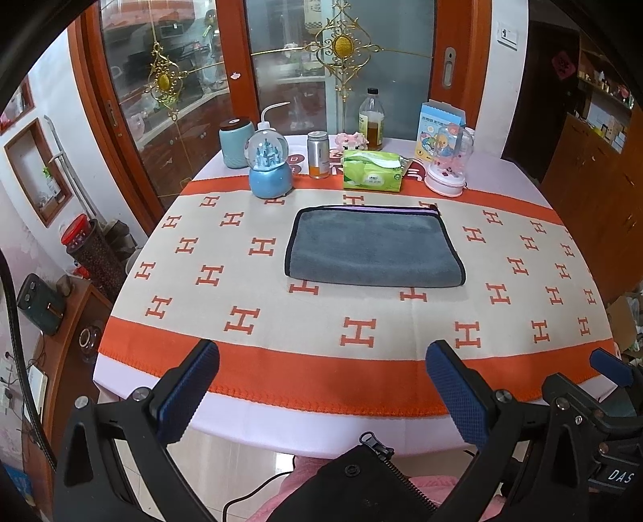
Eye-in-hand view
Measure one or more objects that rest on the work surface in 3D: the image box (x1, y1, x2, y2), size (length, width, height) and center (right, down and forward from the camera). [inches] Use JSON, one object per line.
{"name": "gray folded towel", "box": [285, 206, 465, 288], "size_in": [11.5, 7.4, 1.2], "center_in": [3.7, -1.5, 17.0]}

